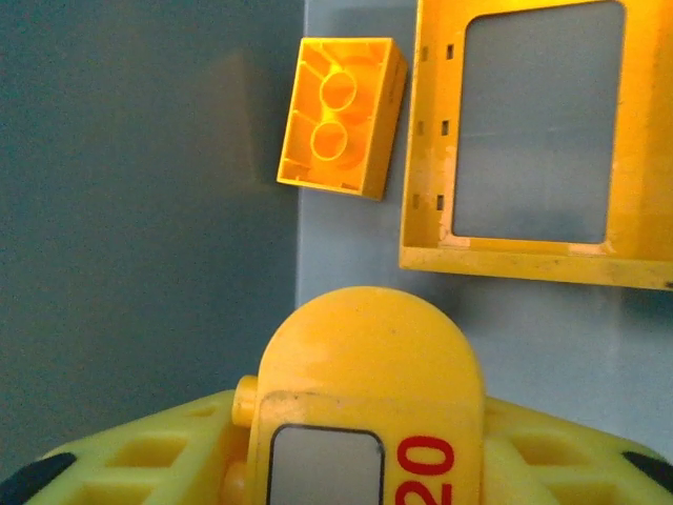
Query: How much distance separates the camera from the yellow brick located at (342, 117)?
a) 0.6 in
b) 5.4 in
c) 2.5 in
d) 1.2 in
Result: b
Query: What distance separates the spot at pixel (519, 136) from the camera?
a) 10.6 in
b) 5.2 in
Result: b
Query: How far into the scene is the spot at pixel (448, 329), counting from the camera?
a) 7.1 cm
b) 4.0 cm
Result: a
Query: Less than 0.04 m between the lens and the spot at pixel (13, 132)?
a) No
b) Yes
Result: a
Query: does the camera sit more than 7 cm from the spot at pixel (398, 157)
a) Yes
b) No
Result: a
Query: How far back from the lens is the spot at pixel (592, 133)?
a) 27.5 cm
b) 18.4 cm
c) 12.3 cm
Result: c
